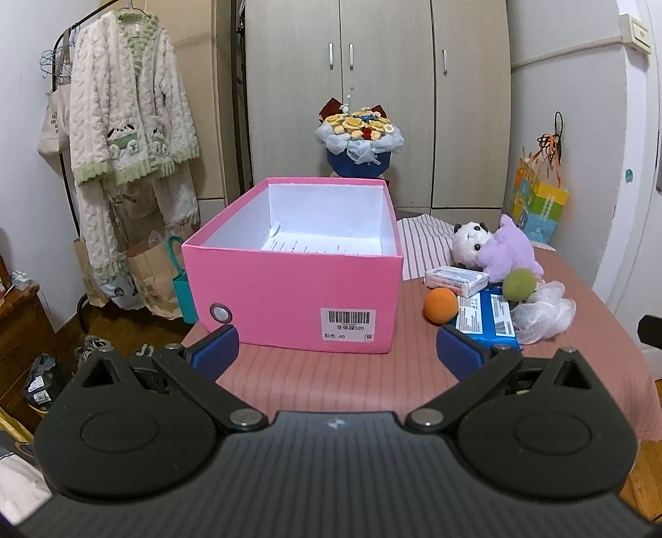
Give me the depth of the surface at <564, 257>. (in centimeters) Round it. 76 centimeters.
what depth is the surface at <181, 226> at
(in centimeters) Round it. 117 centimeters.
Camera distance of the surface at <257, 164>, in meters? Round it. 1.11 meters.
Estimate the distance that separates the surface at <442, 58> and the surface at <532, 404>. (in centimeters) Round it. 122 centimeters.
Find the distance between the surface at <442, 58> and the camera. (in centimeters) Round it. 93 centimeters.
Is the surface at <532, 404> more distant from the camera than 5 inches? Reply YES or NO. NO.
